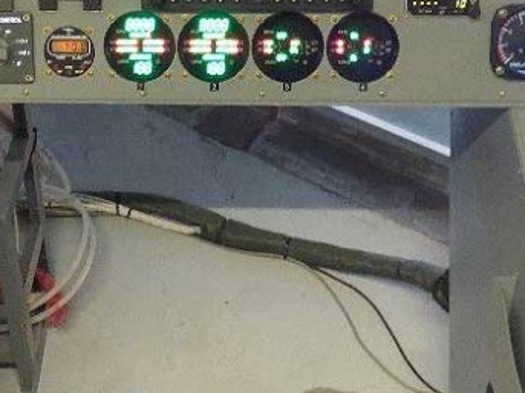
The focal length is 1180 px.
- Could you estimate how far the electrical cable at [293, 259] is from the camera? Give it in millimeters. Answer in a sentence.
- Looking through the camera, the electrical cable at [293, 259] is about 1588 mm away.
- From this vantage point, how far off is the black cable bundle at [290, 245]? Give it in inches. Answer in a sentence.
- Along the camera's viewing axis, the black cable bundle at [290, 245] is 63 in out.
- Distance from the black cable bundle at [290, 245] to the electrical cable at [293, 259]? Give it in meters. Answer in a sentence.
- In the real scene, the electrical cable at [293, 259] and the black cable bundle at [290, 245] are separated by 0.02 m, point to point.
